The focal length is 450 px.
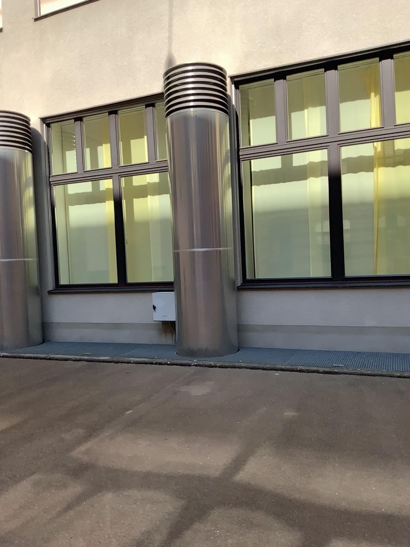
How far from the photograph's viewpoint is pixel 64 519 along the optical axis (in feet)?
7.72

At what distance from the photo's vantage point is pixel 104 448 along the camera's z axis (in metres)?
3.16

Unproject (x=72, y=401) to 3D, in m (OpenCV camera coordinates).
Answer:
(-1.23, 1.19, 4.18)

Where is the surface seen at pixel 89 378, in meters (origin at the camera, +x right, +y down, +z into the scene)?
(-1.25, 1.15, 4.90)

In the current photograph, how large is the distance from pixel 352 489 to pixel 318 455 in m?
0.41

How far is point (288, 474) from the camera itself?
2.69 meters

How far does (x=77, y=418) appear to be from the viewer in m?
3.76

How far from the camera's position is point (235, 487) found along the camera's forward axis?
8.45 ft

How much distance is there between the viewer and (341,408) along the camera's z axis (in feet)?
12.0

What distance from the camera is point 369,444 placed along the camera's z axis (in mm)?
3021

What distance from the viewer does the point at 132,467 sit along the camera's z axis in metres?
2.87

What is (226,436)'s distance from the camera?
10.7ft

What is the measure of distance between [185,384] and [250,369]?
778mm

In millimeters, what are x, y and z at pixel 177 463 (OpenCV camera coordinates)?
(-182, 1220, 2893)
